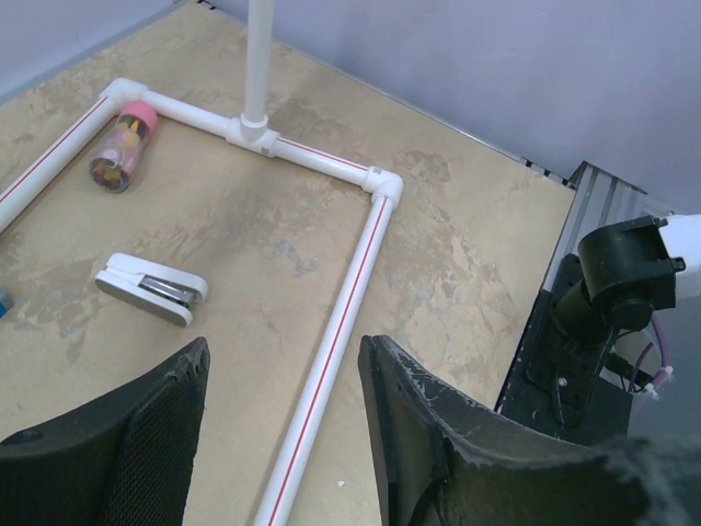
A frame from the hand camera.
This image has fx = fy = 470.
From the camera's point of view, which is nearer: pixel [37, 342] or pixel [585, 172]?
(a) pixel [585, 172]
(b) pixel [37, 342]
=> b
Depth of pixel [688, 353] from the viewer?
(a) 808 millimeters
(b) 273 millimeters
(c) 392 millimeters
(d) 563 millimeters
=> d
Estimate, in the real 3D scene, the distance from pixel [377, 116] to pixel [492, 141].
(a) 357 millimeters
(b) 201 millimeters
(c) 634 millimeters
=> b
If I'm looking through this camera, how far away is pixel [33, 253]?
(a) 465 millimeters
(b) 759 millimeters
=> a
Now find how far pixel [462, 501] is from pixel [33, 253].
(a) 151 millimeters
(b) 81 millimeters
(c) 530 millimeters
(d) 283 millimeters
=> c
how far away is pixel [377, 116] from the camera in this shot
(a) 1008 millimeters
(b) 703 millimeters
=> b
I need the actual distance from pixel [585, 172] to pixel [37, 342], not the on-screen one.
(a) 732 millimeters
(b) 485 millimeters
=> a
